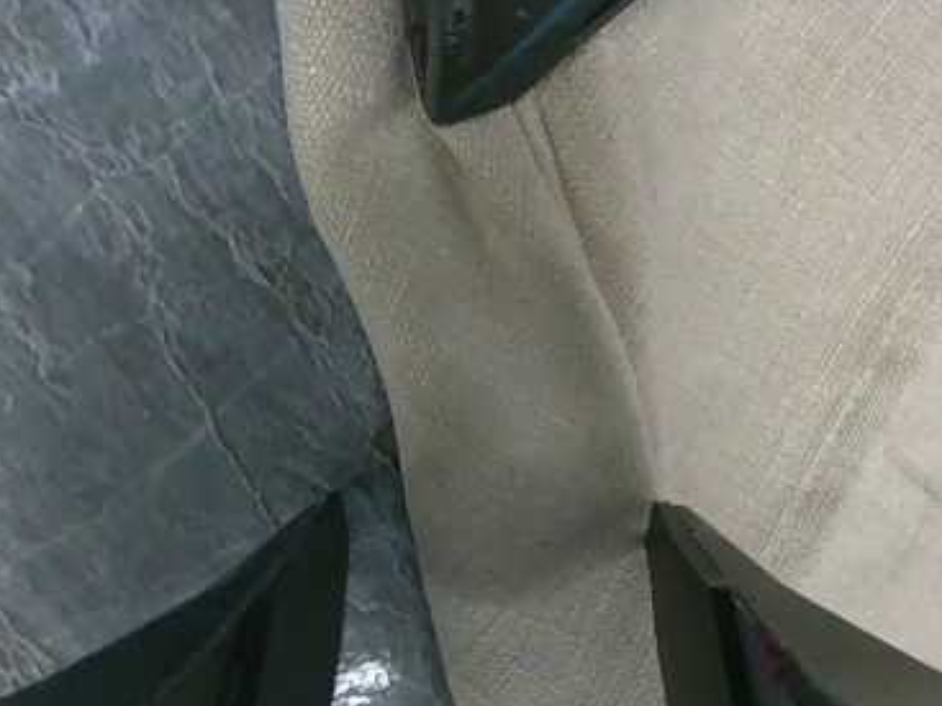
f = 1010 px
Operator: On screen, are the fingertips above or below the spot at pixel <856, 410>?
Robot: below
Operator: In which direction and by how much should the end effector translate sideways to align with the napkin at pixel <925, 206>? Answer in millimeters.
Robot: 77 millimeters to the right
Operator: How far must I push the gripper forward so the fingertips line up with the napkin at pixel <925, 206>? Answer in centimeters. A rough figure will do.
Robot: approximately 6 centimeters
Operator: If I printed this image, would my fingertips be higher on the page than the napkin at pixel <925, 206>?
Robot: no
